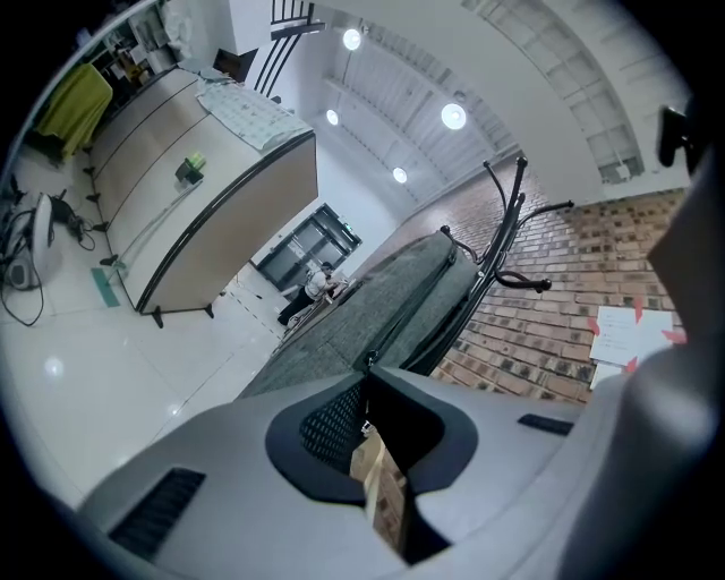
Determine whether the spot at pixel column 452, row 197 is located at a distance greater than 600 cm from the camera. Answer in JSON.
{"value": false}
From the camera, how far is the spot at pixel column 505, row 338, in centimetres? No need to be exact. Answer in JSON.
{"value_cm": 59}
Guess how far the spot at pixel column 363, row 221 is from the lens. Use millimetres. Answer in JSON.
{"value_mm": 5294}
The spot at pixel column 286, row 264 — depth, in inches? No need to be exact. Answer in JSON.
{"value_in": 190}
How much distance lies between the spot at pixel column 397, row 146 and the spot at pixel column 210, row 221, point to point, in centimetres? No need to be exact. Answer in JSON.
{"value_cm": 544}
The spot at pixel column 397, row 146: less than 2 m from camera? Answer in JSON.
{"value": false}
